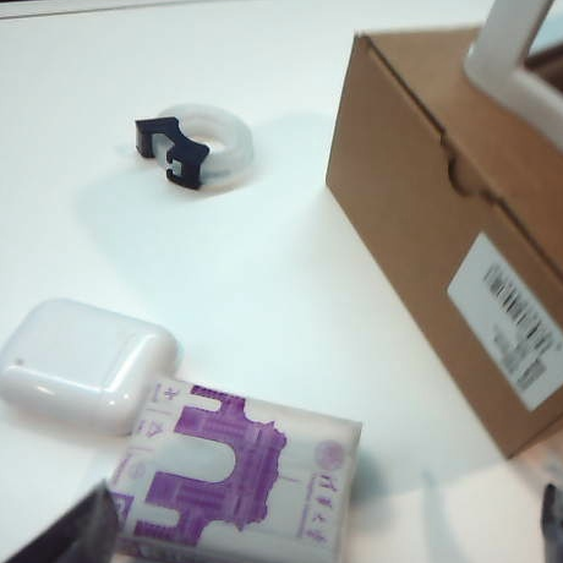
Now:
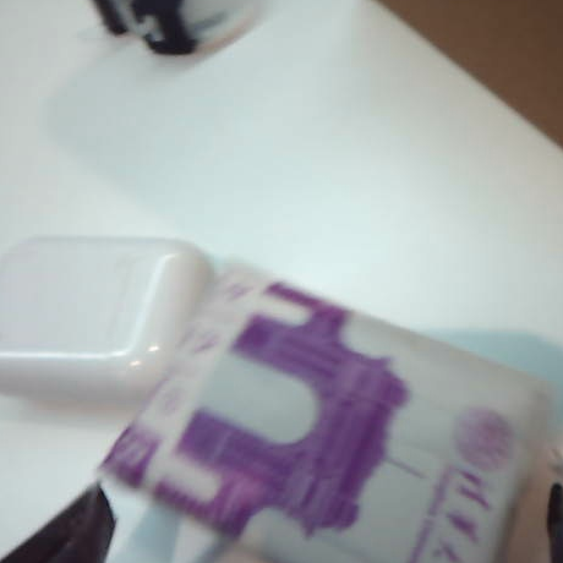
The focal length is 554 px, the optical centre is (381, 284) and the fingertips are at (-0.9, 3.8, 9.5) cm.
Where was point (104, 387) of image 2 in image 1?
[88, 415]
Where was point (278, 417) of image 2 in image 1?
[211, 467]
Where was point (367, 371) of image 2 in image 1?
[261, 431]
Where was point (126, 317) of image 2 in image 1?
[115, 370]
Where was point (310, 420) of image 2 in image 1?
[231, 464]
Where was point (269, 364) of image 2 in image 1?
[200, 436]
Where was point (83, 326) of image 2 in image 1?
[85, 368]
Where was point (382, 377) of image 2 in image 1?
[270, 433]
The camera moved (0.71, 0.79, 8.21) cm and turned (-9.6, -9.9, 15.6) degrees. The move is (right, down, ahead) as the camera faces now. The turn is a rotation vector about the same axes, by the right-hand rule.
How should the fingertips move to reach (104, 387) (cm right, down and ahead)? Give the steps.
Match in image 1: (88, 415)
Lens distortion: small
With the camera's turn undone = (88, 415) rotated by (9.6, 9.9, -15.6) degrees = (236, 369)
Disparity in x = 236 − 104 = 132 px
Pixels from centre = 236 − 381 = -145 px
Depth = (focal length × move right − pixels from centre × move ahead) ÷ disparity = (554 × 0.71 − (-145) × 8.21) ÷ 132 = (393.34 − (-1190.45)) ÷ 132 = 1583.79 ÷ 132 = 12.0 cm
Right of the camera = (x − centre x) × depth ÷ focal length = (104 − 381) × 12.0 ÷ 554 = -6.0 cm
Down from the camera = (y − centre y) × depth ÷ focal length = (387 − 284) × 12.0 ÷ 554 = 2.2 cm
From the fingertips = (right, down, depth) − fingertips = (-6.0, 2.2, 12.0) − (-0.9, 3.8, 9.5) = (-5.1, -1.6, 2.5) cm
Between the fingers? no
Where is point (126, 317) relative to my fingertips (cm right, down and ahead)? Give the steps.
Match in image 1: (115, 370)
Lens distortion: small
With the camera's turn undone = (115, 370) rotated by (9.6, 9.9, -15.6) degrees = (245, 325)
Disparity in x = 245 − 126 = 119 px
Pixels from centre = 245 − 381 = -136 px
Depth = (focal length × move right − pixels from centre × move ahead) ÷ disparity = (554 × 0.71 − (-136) × 8.21) ÷ 119 = (393.34 − (-1116.56)) ÷ 119 = 1509.9 ÷ 119 = 12.7 cm
Right of the camera = (x − centre x) × depth ÷ focal length = (126 − 381) × 12.7 ÷ 554 = -5.8 cm
Down from the camera = (y − centre y) × depth ÷ focal length = (317 − 284) × 12.7 ÷ 554 = 0.8 cm
From the fingertips = (right, down, depth) − fingertips = (-5.8, 0.8, 12.7) − (-0.9, 3.8, 9.5) = (-4.9, -3.0, 3.2) cm
Between the fingers? no
